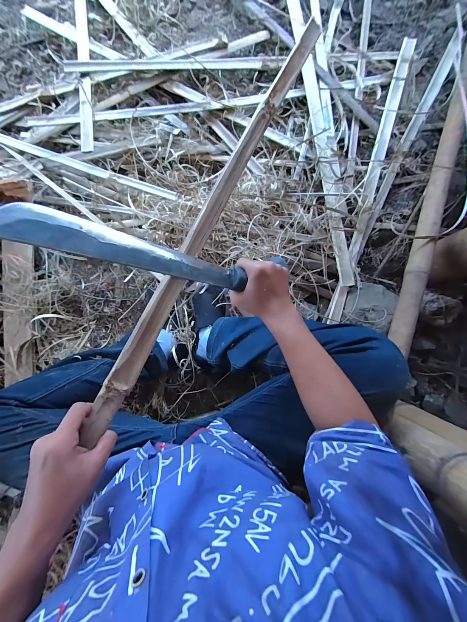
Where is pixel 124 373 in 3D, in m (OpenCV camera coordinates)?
(-0.141, 0.081, 0.317)

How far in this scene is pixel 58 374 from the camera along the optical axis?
0.527 m

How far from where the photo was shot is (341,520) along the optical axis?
8.72 inches

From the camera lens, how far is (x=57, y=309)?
2.170ft

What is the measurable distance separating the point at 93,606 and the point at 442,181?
83.2 cm

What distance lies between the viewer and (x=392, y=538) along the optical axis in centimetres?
19.9

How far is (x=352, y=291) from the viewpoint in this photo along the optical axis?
617 mm

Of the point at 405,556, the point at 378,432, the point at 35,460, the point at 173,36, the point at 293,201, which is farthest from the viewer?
the point at 173,36

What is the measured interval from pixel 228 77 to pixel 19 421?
100.5 cm

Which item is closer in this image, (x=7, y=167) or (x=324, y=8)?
(x=7, y=167)

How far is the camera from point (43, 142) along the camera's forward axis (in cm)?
67.8

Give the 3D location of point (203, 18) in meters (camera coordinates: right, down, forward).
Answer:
(-0.088, -0.864, 0.723)

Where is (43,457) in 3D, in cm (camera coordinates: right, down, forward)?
(-20.1, 15.5, 26.0)

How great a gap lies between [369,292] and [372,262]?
0.107 meters

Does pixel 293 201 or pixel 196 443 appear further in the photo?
pixel 293 201

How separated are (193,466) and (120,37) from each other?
43.26 inches

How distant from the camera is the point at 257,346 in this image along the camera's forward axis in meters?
0.539

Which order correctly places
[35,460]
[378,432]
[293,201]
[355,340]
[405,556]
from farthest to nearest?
[293,201] > [355,340] > [378,432] > [35,460] > [405,556]

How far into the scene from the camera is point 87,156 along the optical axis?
2.206 ft

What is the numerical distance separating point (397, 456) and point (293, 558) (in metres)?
0.180

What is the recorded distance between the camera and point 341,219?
62.5 centimetres

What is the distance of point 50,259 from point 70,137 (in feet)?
1.148

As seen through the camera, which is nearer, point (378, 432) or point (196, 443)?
point (378, 432)
